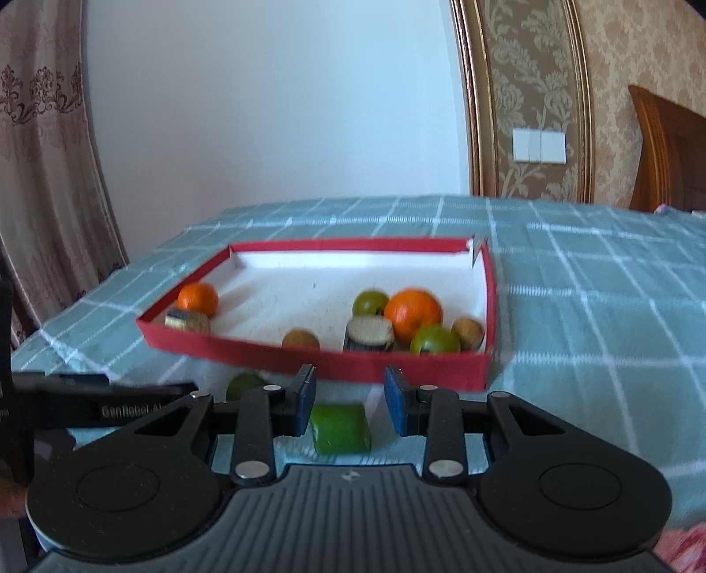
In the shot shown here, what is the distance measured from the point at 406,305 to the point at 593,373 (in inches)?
6.07

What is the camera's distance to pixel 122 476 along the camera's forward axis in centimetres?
4.5

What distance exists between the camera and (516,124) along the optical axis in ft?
2.33

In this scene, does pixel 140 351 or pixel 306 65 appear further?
pixel 306 65

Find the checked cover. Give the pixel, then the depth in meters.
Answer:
(595, 334), 0.223 meters

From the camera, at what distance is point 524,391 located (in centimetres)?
19.2

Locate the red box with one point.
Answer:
(308,357)

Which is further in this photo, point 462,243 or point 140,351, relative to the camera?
point 462,243

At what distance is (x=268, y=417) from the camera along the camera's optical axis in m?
0.08

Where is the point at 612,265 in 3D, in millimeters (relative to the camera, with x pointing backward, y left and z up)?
(-317, -328, 36)

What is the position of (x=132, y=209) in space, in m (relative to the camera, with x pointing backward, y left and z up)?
(-0.966, 0.778, 0.305)

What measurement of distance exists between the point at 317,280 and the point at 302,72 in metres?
0.73

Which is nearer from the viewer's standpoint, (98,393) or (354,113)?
(98,393)

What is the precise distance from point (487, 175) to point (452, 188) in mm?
134

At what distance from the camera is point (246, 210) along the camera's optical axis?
2.503ft

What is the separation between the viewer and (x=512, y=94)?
0.67 metres

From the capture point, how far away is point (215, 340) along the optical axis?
241 millimetres

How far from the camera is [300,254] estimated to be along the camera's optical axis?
1.304ft

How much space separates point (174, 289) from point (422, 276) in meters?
0.27
